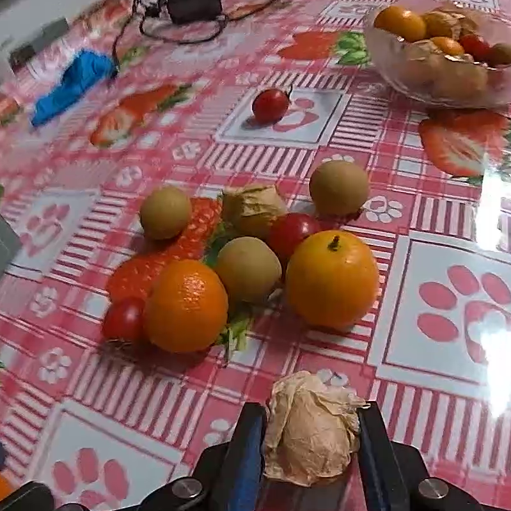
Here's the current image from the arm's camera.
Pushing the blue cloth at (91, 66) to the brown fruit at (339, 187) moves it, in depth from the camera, closer
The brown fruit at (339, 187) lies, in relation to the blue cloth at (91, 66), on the right side of it in the image.
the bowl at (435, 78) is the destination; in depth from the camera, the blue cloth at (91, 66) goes closer
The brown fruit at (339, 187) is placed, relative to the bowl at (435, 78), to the left in this shot.
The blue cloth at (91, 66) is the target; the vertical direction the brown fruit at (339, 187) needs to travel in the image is up.
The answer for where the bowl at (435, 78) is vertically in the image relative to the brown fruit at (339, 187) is up.
